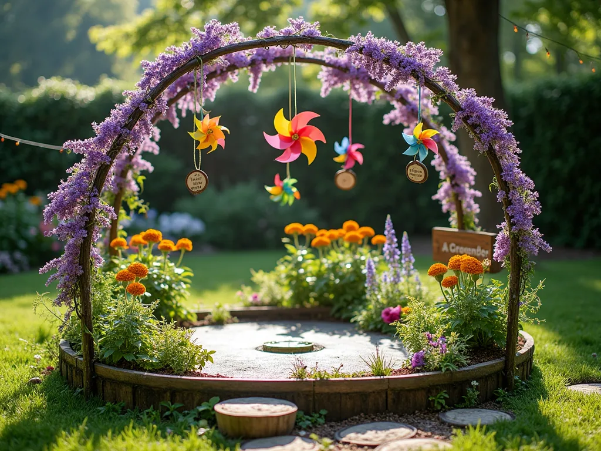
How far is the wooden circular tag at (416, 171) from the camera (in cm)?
424.6
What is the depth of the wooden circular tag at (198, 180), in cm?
413.3
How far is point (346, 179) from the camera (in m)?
5.44
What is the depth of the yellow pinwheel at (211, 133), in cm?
431.2
